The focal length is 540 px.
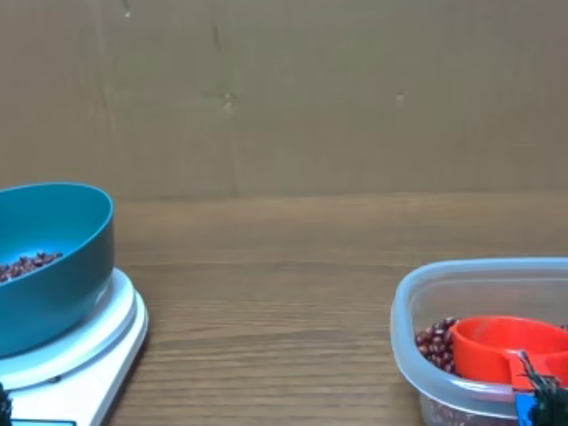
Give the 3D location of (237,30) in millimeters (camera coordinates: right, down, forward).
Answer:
(-49, -193, 569)

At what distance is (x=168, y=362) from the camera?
38.8cm

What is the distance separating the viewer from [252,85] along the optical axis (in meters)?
0.592

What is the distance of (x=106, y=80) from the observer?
613 mm

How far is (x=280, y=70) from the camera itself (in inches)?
22.85

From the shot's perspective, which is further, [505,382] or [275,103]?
[275,103]

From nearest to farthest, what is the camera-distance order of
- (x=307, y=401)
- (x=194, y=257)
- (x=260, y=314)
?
(x=307, y=401) < (x=260, y=314) < (x=194, y=257)

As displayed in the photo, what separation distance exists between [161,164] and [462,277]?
0.419 meters

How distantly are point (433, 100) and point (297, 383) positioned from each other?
1.141 ft

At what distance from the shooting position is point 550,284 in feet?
1.081

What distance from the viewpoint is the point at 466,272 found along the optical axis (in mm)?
333

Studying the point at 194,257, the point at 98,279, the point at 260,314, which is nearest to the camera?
the point at 98,279

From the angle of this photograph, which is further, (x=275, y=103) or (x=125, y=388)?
(x=275, y=103)

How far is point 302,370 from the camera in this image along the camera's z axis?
36.7 centimetres

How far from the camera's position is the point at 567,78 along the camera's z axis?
0.541 m

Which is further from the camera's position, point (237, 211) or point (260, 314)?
point (237, 211)

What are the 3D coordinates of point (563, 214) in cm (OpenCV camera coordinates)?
(27.6, 0.2, 53.5)

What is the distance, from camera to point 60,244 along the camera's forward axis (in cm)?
45.2

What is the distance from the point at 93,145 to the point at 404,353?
504 millimetres

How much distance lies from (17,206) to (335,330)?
281mm

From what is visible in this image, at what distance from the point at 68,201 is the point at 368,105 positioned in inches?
12.67

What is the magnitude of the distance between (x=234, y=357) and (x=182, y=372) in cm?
3.8

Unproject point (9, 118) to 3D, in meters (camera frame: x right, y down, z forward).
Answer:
(-0.338, -0.116, 0.652)
